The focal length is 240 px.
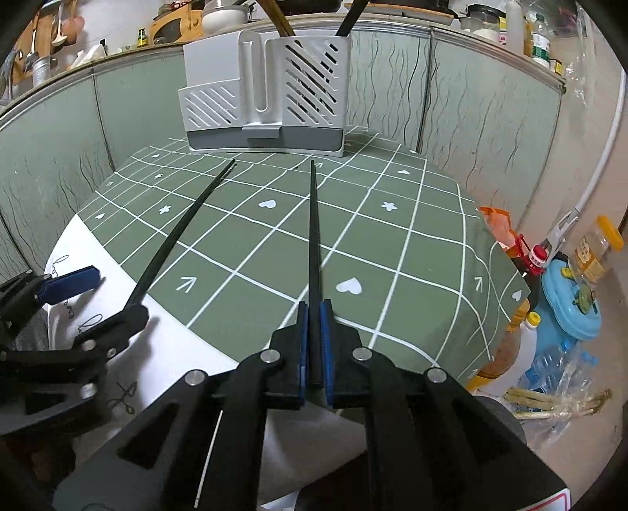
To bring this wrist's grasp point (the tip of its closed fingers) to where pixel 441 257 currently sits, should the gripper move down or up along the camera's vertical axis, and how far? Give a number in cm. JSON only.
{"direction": "up", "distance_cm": 3.2}

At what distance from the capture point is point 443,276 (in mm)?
150

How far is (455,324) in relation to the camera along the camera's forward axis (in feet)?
0.421

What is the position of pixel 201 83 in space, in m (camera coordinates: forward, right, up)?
(0.258, -0.157, 0.240)

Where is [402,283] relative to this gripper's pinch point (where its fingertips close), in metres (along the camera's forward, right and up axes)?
(0.017, 0.057, 0.016)

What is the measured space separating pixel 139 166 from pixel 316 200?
316 mm

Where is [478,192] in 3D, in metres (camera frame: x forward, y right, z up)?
(0.607, 0.520, 0.185)

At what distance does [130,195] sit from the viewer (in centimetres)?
23.7

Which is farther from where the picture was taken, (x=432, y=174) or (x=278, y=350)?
(x=432, y=174)

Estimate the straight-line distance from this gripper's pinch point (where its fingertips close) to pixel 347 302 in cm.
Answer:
2.2

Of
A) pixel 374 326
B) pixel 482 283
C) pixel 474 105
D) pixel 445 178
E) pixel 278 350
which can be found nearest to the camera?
pixel 278 350

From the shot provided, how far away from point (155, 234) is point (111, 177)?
0.245 m

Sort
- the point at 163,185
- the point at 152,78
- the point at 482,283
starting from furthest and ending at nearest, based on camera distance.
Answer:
the point at 152,78 → the point at 163,185 → the point at 482,283

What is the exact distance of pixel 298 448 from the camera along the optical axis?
8.1 centimetres

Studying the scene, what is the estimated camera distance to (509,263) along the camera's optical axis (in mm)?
189

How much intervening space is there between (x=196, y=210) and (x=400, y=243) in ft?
0.583

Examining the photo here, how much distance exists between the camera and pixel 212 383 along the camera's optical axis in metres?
0.066

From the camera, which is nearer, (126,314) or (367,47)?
(126,314)

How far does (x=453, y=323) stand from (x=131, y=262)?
9.39 inches

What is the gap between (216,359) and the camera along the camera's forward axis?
109mm

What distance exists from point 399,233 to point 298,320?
0.118 meters

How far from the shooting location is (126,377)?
3.62 inches

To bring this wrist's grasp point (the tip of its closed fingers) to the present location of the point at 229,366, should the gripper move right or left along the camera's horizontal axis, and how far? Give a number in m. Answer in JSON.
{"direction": "left", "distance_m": 0.042}

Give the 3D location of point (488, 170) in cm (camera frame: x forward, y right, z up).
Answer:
(55.2, 52.9, 24.1)

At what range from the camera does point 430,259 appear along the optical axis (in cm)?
16.1

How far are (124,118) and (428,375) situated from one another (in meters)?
0.965

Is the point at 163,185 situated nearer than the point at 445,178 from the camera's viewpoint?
Yes
